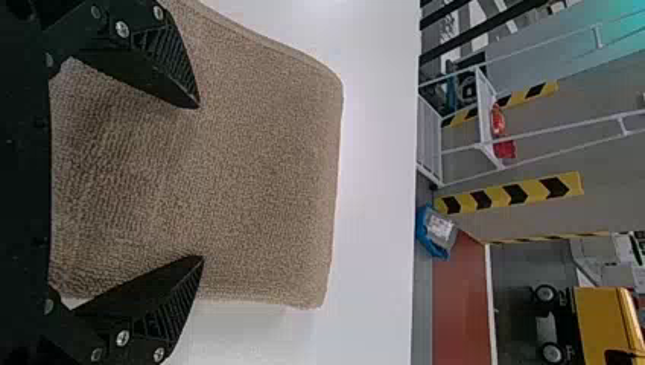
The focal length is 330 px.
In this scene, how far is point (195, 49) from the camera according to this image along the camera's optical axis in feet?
0.692

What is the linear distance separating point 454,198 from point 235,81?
6.804 ft

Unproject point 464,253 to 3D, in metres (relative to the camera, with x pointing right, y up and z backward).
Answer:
(0.992, -0.521, -2.376)

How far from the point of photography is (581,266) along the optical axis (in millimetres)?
5313

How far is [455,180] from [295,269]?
6.792 feet

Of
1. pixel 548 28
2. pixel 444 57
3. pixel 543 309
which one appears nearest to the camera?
pixel 548 28

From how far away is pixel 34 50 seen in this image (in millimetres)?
105

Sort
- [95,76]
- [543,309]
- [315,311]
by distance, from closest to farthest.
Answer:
[95,76] < [315,311] < [543,309]

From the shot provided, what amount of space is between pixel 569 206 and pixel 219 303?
2173 millimetres

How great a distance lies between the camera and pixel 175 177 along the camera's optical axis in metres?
0.190

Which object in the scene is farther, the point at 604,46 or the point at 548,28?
the point at 548,28

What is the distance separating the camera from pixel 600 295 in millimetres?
3000

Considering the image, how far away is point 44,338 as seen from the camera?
0.338 feet

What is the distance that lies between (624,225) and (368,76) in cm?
234.8

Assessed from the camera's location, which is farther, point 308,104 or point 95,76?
point 308,104

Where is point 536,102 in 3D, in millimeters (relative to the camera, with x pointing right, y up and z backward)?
(1257, 472, -1972)

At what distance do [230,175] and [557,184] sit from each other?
6.415 ft

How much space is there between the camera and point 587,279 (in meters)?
5.497

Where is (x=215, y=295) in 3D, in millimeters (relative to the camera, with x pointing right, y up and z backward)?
(-65, -67, -191)

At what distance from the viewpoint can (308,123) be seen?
0.234m

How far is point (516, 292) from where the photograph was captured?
9.955 ft

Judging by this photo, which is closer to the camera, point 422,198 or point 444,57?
point 422,198

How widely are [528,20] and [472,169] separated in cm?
419.1
